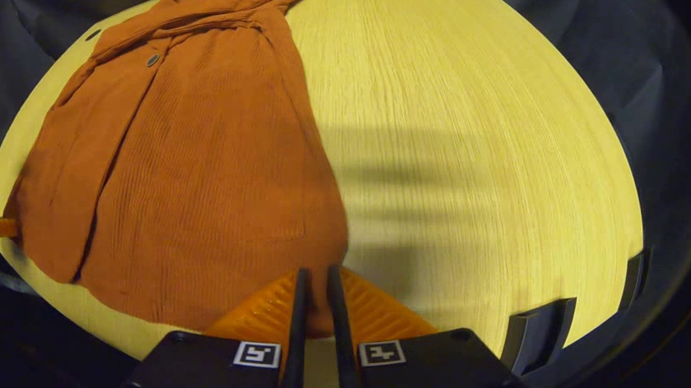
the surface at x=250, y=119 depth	7.2 in
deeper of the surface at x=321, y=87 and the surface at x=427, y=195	the surface at x=321, y=87
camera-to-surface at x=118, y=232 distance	5.4 in
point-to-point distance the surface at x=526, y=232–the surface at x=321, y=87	8.2 in
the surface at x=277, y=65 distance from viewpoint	8.2 in
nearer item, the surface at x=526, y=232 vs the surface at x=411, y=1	the surface at x=526, y=232
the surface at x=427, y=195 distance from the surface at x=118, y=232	8.7 in
